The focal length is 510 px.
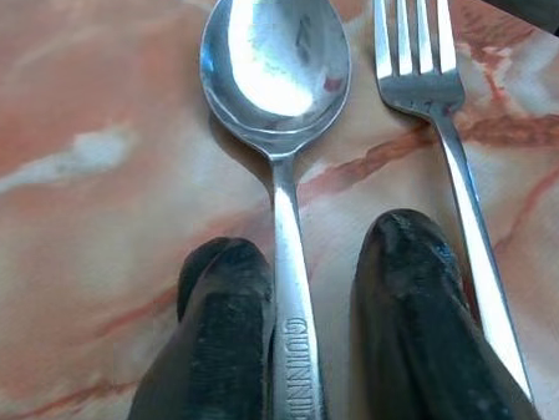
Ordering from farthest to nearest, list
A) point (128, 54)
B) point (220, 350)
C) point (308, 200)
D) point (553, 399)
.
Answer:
1. point (128, 54)
2. point (308, 200)
3. point (553, 399)
4. point (220, 350)

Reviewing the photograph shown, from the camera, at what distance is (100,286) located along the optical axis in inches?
4.29

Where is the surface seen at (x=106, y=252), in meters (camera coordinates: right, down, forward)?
(-0.040, 0.010, 0.114)

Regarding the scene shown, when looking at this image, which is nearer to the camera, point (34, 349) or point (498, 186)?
point (34, 349)

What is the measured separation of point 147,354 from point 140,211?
0.037 metres

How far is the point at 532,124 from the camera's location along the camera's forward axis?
136 millimetres

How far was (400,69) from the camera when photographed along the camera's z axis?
0.146 meters

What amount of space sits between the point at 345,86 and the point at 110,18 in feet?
0.290

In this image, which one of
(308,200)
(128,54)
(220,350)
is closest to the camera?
(220,350)

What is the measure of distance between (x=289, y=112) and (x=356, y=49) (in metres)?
0.041

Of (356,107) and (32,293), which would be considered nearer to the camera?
(32,293)

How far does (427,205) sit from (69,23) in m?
0.132

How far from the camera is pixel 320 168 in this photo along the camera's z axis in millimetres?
126

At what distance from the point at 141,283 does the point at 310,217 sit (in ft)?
0.135

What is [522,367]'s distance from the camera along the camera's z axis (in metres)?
0.093

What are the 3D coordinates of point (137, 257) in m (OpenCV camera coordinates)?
(-0.032, 0.011, 0.113)

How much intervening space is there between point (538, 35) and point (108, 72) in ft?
0.435

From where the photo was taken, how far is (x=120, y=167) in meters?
0.129

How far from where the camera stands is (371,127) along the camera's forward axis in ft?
0.441

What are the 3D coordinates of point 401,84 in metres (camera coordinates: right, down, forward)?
(0.034, -0.035, 0.142)

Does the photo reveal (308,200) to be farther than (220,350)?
Yes

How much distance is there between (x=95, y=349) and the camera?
10.0 cm

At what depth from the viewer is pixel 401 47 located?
15.2 cm
